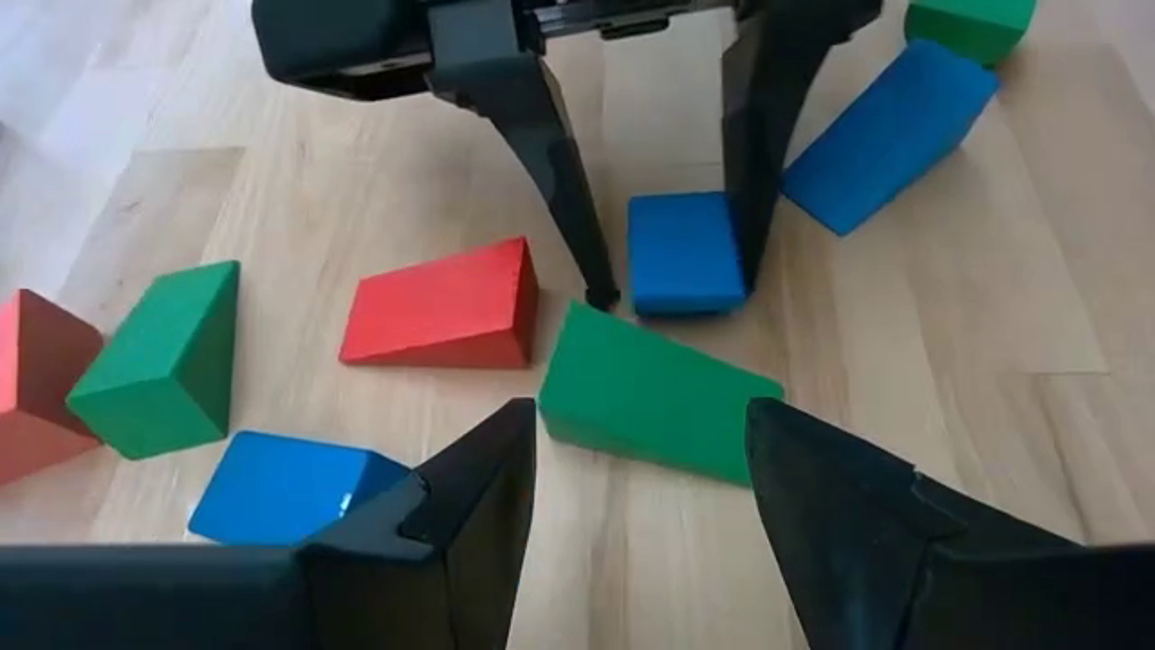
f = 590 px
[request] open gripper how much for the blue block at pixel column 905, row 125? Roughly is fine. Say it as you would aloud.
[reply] Three centimetres.
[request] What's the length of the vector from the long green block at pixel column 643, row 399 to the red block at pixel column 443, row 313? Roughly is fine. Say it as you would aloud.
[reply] Six centimetres.
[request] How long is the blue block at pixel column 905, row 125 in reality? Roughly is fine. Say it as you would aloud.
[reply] Seven centimetres.
